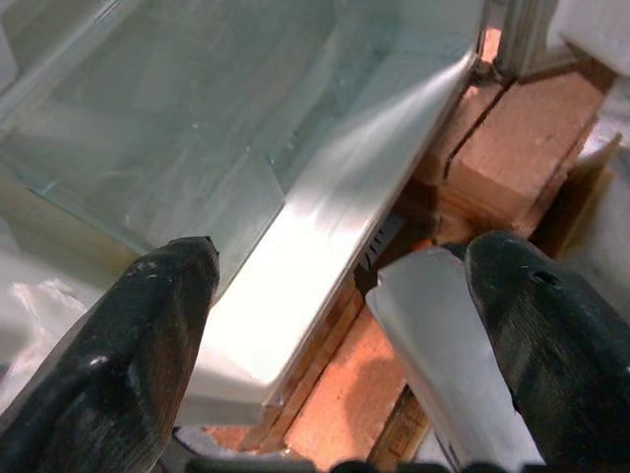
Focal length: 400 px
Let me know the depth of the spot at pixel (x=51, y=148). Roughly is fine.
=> About 18 cm
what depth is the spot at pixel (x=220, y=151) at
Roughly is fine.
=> About 28 cm
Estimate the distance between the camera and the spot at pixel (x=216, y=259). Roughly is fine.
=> About 10 cm
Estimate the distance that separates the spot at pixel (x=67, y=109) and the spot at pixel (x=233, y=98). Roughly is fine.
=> About 12 cm
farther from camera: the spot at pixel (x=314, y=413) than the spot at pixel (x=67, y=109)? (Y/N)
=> Y
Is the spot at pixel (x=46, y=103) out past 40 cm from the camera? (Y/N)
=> N
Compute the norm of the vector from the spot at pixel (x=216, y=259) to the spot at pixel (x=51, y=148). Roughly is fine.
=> About 13 cm
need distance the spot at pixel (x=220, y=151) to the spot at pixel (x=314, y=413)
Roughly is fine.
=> About 31 cm
